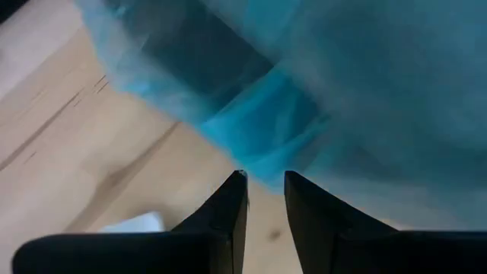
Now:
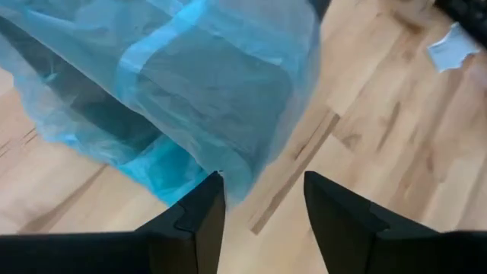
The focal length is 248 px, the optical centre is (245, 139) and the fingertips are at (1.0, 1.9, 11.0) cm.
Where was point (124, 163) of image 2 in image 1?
[200, 123]
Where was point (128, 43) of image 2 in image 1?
out of view
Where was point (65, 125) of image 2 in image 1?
[137, 74]
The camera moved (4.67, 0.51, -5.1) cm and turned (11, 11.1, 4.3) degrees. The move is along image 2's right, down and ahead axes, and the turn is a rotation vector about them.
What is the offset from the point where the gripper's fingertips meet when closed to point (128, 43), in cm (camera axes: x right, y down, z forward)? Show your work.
Match in image 1: out of view, so can't triangulate
Depth by eye ≈ 10.5 cm
Right of the camera = (x − centre x) × depth / focal length = (128 − 245) × 10.5 / 248 = -5.0 cm
Down from the camera = (y − centre y) × depth / focal length = (43 − 139) × 10.5 / 248 = -4.1 cm
Offset = (right, down, depth) − fingertips = (-5.0, -4.1, 10.5) − (1.0, 1.9, 11.0) = (-6.0, -6.0, -0.5) cm
Is that point where the fingertips would close? no
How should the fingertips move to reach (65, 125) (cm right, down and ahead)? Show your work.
Match in image 1: (137, 74)
Lens distortion: small, but the shift is too small to rely on once the turn is undone
Depth by eye ≈ 24.6 cm
Right of the camera ≈ -18.1 cm
Down from the camera ≈ -1.4 cm
Offset = (right, down, depth) − fingertips = (-18.1, -1.4, 24.6) − (1.0, 1.9, 11.0) = (-19.1, -3.3, 13.6) cm
Is that point where the fingertips would close? no
